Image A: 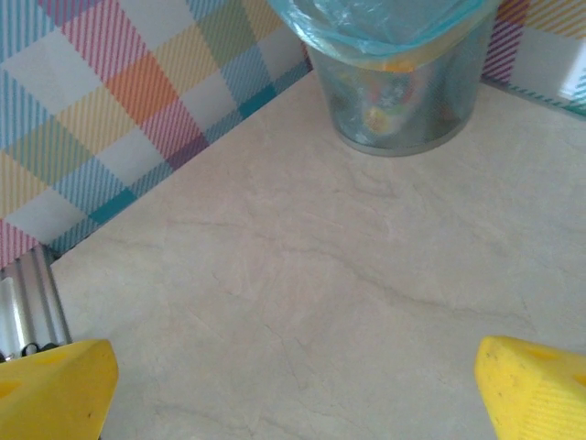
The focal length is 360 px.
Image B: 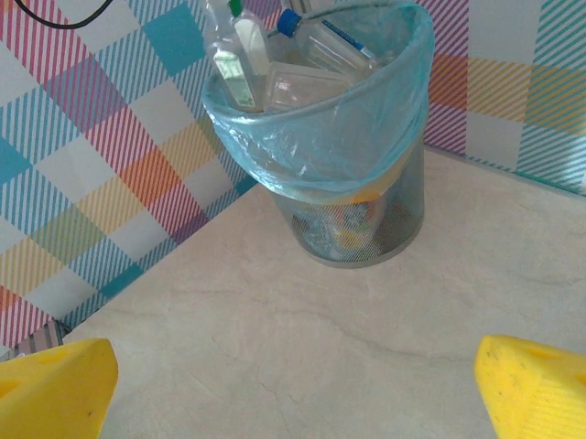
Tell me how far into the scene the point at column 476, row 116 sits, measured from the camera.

around 561 mm

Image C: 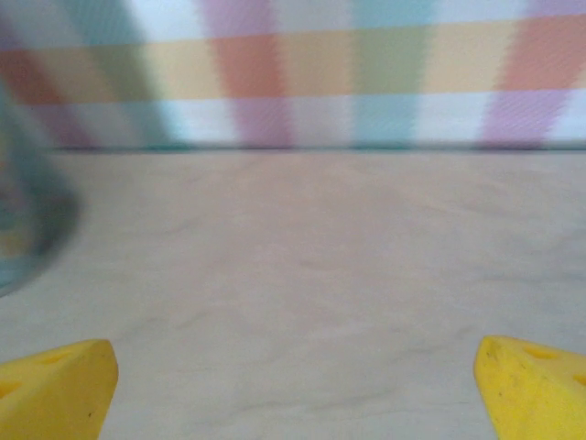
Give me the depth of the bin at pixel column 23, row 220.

around 465 mm

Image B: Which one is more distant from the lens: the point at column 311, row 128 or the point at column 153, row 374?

the point at column 153, row 374

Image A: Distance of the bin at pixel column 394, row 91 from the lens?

around 425 mm

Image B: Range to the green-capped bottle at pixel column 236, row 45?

around 388 mm

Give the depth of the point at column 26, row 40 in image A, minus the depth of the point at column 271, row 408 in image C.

124 mm

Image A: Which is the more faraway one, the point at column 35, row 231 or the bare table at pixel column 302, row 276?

the point at column 35, row 231

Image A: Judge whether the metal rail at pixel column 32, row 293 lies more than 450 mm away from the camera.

yes

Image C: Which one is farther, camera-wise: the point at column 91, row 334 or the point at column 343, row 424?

the point at column 91, row 334

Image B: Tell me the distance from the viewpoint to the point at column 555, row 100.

around 459 mm

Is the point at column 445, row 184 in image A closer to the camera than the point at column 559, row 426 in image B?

no

